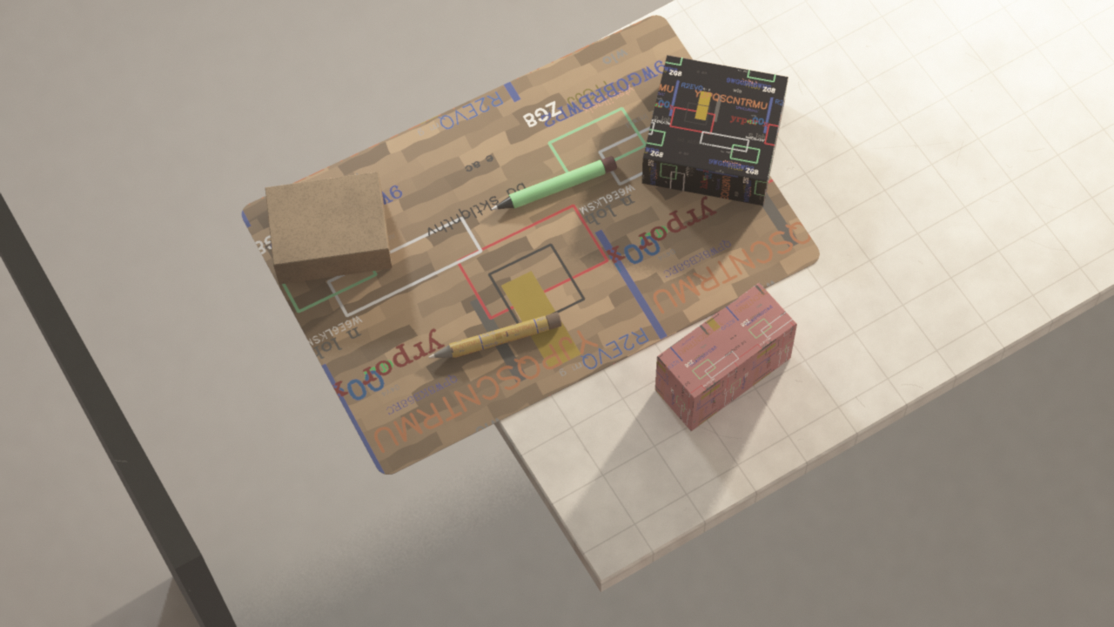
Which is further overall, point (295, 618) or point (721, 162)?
point (295, 618)

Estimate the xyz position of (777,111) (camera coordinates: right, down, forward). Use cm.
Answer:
(21.9, -20.0, 219.1)

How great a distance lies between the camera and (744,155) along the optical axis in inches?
85.44

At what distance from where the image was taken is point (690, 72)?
7.258ft

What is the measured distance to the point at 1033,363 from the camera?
9.754 ft

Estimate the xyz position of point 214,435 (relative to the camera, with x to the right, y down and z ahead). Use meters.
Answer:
(-0.457, 0.163, 2.948)

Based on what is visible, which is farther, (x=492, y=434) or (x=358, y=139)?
(x=358, y=139)

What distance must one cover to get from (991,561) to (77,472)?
1.204 m

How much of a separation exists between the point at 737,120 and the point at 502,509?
87.5 cm

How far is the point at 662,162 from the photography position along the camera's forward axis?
2.170 m

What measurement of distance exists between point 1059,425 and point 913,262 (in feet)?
2.769

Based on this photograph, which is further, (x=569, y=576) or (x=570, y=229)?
(x=569, y=576)

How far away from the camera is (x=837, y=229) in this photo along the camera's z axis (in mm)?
2194

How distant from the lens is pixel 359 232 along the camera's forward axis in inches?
84.71

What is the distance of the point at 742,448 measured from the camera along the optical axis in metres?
2.095

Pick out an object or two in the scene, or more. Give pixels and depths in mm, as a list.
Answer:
- marker [558,184]: 2204 mm

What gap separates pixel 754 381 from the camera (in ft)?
6.941

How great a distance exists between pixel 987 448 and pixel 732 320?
3.157ft
